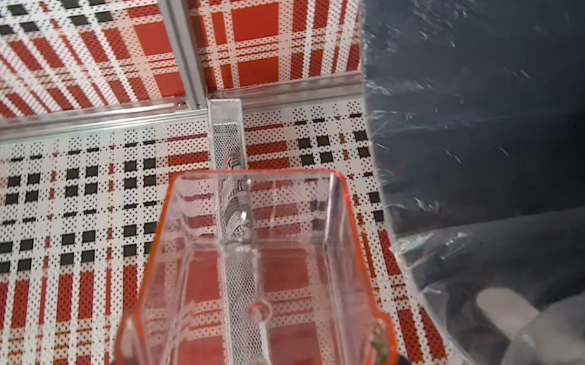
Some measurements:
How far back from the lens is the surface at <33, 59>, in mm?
605 millimetres

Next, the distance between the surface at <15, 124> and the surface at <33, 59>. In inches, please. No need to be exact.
7 inches

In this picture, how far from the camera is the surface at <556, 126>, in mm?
278 millimetres

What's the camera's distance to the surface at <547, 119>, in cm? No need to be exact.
28 centimetres

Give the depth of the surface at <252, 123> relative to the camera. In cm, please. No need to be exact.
78 centimetres

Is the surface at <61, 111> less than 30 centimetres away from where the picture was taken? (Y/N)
N

